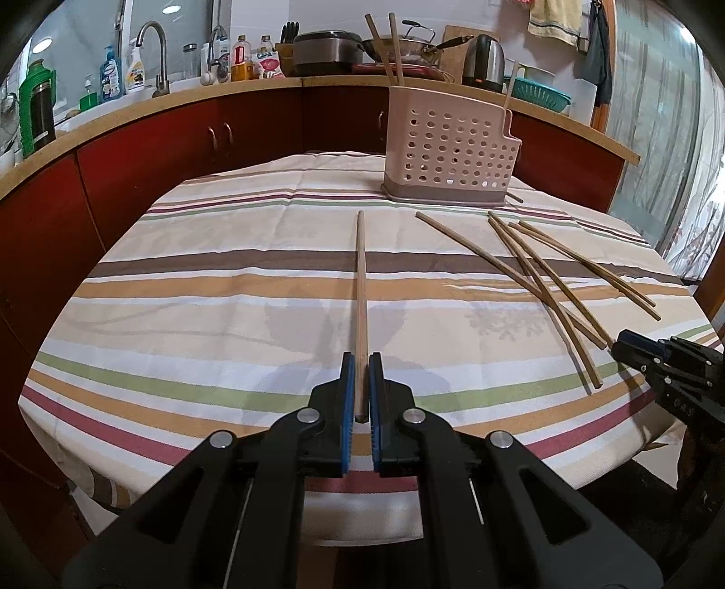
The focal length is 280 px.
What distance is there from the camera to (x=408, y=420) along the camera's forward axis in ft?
0.236

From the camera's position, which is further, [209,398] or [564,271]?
[564,271]

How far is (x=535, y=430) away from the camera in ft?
0.417

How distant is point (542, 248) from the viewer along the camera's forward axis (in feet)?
0.922

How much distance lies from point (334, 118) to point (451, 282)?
2.845 ft

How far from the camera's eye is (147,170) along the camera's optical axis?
458mm

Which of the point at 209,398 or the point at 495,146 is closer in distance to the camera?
the point at 209,398

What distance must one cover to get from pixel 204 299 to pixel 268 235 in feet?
0.317

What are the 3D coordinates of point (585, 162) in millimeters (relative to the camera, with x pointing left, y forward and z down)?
(-631, 533, -368)

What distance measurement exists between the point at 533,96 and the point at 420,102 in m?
0.871

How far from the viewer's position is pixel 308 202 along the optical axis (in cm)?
32.0

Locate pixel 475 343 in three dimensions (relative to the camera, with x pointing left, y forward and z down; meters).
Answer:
(-0.077, 0.177, 0.034)

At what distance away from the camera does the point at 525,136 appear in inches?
23.26

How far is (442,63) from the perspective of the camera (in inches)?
35.29

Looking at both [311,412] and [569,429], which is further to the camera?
[569,429]

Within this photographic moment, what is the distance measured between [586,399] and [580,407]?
0.037 ft

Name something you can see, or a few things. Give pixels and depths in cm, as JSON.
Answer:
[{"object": "perforated holder", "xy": [447, 150], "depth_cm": 29.3}]

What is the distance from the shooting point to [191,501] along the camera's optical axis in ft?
0.140
